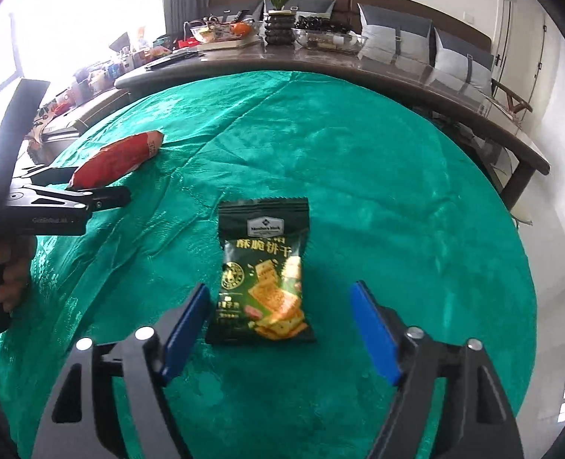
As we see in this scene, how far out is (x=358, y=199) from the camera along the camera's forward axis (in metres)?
0.167

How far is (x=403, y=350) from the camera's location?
62mm

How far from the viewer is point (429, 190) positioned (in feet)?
0.584

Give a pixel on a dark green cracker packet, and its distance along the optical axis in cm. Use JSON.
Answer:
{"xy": [264, 274], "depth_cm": 11.0}

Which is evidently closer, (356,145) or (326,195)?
(326,195)

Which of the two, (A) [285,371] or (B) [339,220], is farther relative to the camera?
(B) [339,220]

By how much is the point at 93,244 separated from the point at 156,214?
59mm

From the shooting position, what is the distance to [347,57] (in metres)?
0.443

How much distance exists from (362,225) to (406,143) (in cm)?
15.3

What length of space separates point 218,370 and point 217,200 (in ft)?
0.372

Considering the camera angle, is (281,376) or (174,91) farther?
(174,91)

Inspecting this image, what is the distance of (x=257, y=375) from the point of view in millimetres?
93

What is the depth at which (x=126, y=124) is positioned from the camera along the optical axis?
268 millimetres

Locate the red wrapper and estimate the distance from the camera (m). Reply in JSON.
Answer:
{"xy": [118, 158], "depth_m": 0.162}

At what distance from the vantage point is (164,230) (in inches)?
5.66

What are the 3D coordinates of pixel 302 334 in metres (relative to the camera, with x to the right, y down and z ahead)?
(0.010, 0.049, 0.100)

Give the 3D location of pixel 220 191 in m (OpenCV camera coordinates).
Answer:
(-0.047, -0.028, 0.167)

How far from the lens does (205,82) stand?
369 millimetres

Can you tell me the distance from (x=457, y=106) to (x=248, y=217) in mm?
484
